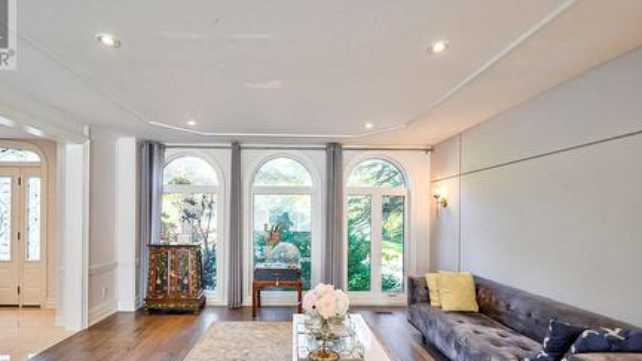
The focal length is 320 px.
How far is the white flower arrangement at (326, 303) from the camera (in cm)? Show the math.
Endpoints: (302, 301), (349, 301)
Physical span ≈ 36.1 cm
Span in pixels = 349 − 302 = 47 px
Depth = focal length × physical span / span in pixels = 320 × 36.1 / 47 = 245.8 cm
